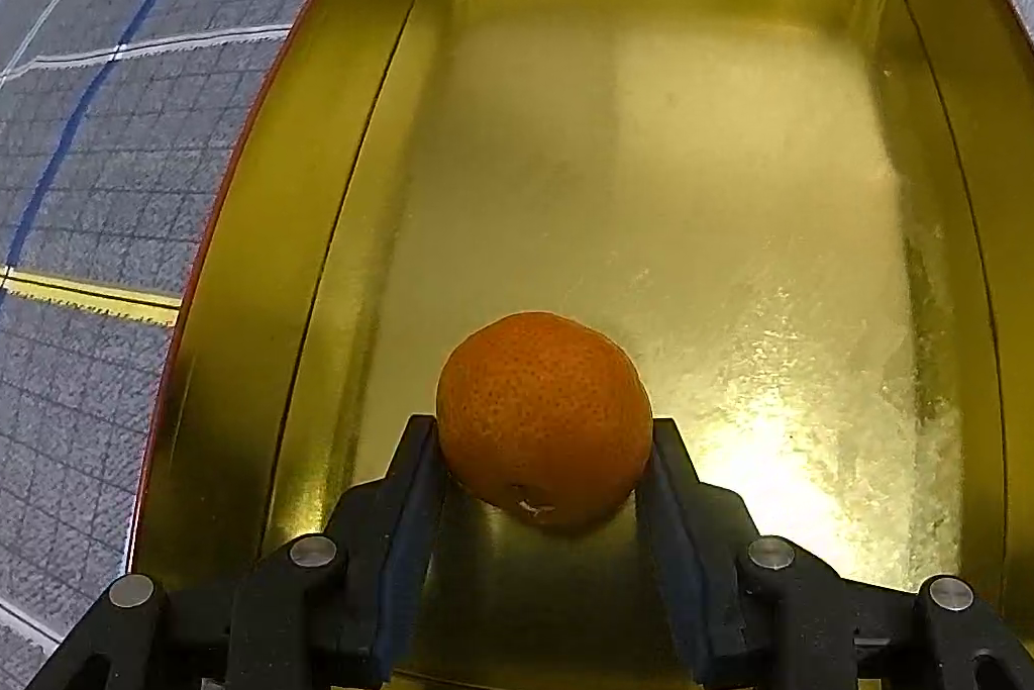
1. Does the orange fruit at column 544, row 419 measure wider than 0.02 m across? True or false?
True
